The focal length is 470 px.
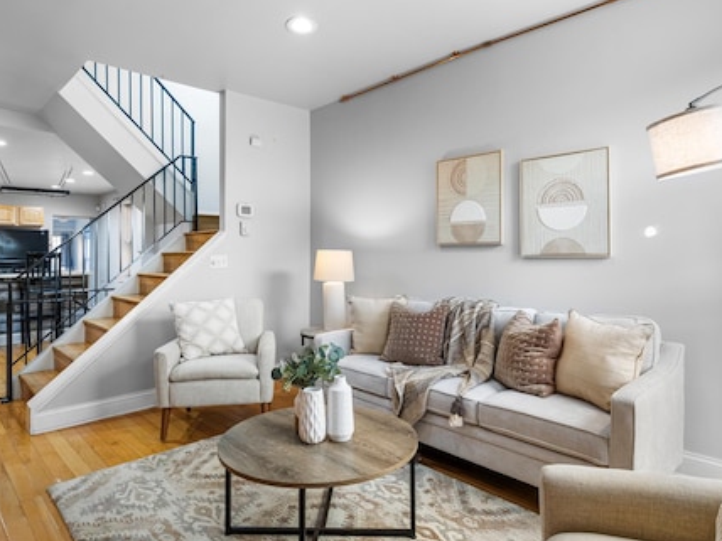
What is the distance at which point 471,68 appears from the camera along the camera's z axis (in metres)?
3.35

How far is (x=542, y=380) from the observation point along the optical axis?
2.41 metres

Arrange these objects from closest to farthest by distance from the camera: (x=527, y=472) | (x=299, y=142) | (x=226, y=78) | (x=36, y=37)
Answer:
(x=527, y=472) < (x=36, y=37) < (x=226, y=78) < (x=299, y=142)

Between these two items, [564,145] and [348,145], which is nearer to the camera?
[564,145]

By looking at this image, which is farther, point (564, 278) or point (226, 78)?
point (226, 78)

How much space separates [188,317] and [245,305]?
0.47 metres

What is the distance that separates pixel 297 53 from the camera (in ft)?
11.2

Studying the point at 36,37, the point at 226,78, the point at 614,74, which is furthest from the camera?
the point at 226,78

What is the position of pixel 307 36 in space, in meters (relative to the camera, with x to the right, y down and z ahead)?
(-0.35, -1.58, 3.14)

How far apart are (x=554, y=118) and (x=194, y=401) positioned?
2936 millimetres

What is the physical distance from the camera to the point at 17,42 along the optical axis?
128 inches

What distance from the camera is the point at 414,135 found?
3.75m

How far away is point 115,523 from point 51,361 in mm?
2526

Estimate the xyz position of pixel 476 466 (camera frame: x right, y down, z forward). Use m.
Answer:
(0.67, 1.13, 2.73)

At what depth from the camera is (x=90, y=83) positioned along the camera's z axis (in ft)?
14.9

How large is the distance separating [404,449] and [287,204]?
125 inches

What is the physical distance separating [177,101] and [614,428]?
5410 mm

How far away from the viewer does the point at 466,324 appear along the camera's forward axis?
2950mm

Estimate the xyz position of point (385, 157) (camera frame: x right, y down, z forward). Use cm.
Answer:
(21, -96, 398)

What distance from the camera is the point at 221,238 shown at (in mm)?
4152

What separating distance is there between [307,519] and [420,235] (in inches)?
88.9

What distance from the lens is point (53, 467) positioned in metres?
2.72
